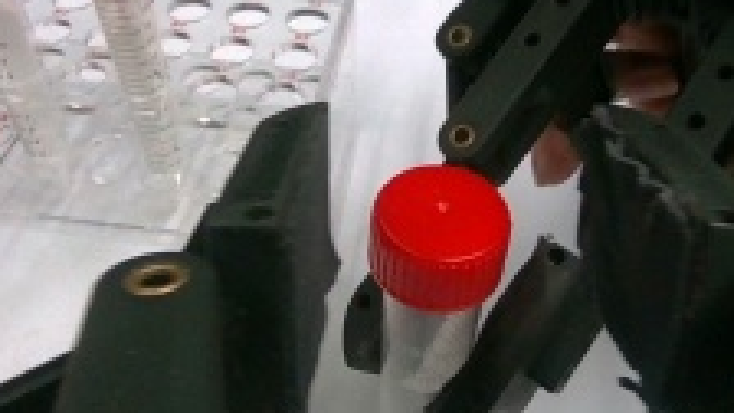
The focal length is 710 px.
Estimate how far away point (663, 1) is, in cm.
14.1
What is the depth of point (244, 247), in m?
0.075
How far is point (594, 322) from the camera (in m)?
0.126
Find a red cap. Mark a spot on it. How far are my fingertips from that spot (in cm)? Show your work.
Where the fingertips would meet: pixel (453, 185), depth ~ 11.4 cm
Red cap: pixel (437, 227), depth ~ 10.3 cm
Ahead = object depth - fingertip depth = 10.3 - 11.4 = -1.1 cm
Right of the fingertips ~ -0.3 cm
Down from the fingertips ~ 0.5 cm
Distance = sqrt(ahead**2 + right**2 + down**2) = sqrt((-1.1)**2 + (-0.3)**2 + 0.5**2) = 1.2 cm
